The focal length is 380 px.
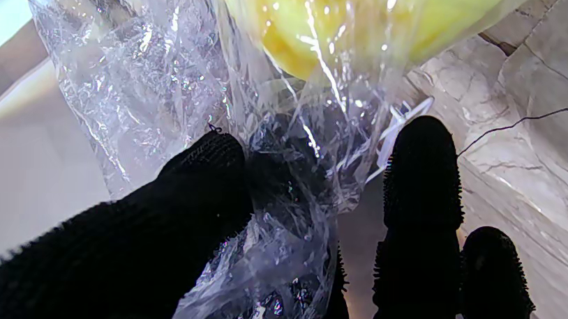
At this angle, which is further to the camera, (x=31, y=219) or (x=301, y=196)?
(x=31, y=219)

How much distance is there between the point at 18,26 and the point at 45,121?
42.1 cm

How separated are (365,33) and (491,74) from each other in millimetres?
136

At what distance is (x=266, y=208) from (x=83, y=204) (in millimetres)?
711

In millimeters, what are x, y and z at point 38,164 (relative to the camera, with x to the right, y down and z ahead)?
(-493, 13, 823)

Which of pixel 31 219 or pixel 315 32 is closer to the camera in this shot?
pixel 315 32

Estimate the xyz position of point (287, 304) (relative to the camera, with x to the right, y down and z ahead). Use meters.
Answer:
(0.001, 0.042, 0.109)

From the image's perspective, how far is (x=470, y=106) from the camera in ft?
0.763

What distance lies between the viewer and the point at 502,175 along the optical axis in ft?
0.790

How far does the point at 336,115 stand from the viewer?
0.100m

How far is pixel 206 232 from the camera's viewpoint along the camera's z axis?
8.3cm

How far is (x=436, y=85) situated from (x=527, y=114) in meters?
0.079

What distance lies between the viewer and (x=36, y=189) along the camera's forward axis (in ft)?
2.588

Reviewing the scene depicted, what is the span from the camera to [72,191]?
747 millimetres

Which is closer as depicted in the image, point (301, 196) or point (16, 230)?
point (301, 196)

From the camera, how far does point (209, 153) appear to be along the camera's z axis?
0.101 m

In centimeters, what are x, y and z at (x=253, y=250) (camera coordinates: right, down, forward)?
(-0.8, 2.7, 11.0)

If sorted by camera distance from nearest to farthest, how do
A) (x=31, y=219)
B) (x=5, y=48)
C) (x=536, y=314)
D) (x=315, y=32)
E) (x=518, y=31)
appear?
(x=315, y=32) < (x=518, y=31) < (x=536, y=314) < (x=31, y=219) < (x=5, y=48)

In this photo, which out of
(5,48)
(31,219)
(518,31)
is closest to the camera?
(518,31)

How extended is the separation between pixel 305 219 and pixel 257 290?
0.085 feet

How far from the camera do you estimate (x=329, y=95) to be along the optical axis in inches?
3.91

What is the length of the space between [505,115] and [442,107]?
0.067m

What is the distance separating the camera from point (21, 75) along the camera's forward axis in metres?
1.005
